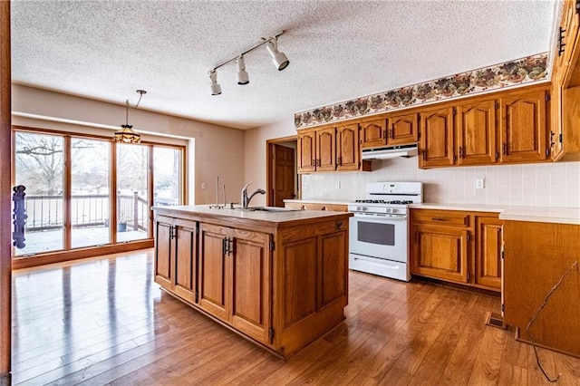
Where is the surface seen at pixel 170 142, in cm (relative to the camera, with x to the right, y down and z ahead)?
(-228, -96, 545)

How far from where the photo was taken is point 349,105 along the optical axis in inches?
170

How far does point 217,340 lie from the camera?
2.13m

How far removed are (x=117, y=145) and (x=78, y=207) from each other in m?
1.16

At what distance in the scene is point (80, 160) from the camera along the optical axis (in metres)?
4.49

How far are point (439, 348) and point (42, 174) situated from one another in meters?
5.29

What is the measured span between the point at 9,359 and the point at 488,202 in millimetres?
4017

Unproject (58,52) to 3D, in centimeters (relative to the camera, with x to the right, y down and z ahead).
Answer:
(-225, -137, 277)

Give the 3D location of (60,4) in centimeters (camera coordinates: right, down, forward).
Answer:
(-168, -137, 208)

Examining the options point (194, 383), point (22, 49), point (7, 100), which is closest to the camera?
point (7, 100)

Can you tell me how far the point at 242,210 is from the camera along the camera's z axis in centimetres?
263

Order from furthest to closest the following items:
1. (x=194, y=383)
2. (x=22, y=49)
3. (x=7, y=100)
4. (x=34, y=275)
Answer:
(x=34, y=275) > (x=22, y=49) > (x=194, y=383) > (x=7, y=100)

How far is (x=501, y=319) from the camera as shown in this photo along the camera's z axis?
2.43 meters

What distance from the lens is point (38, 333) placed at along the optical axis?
2.20 meters

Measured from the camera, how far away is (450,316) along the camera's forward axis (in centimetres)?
250

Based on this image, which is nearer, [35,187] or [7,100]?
[7,100]

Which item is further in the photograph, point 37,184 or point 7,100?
point 37,184

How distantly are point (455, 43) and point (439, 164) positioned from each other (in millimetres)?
1354

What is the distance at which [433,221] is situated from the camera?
328 centimetres

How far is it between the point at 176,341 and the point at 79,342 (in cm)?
69

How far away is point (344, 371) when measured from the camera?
1777mm

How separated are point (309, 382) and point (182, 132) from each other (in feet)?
15.7

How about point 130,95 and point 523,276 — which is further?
point 130,95
